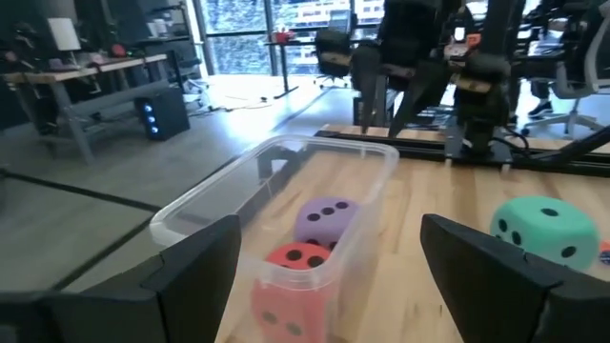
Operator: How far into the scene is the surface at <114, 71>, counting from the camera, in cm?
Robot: Maybe 339.9 cm.
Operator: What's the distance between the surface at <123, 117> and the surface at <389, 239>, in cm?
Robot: I'd say 420.3 cm.
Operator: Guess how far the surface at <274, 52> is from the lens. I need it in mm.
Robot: Its depth is about 5175 mm.
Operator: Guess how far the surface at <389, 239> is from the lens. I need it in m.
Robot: Approximately 0.464 m.
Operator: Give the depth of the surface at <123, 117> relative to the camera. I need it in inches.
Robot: The camera is 150.1 in from the surface at <123, 117>.
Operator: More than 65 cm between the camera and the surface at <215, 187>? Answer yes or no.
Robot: no
